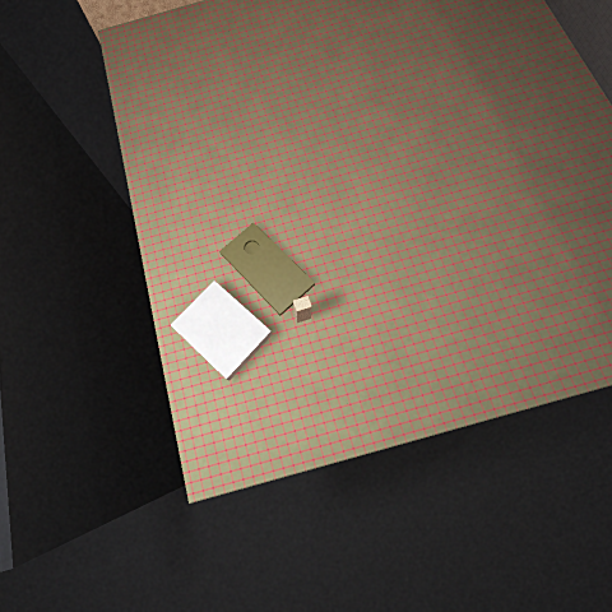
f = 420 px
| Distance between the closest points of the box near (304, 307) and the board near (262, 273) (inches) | 0.5 |
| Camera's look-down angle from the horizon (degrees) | 74 |
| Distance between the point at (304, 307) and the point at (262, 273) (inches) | 5.4 |
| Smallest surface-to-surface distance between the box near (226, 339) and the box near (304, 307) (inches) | 2.0 |
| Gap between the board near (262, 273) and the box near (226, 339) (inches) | 1.4 |
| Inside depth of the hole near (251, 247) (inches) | 0.3 |
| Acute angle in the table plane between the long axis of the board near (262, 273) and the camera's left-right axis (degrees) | 47 |
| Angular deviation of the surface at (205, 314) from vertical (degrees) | 90 |
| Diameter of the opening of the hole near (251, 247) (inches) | 1.2 |
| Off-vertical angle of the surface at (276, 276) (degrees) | 90 |
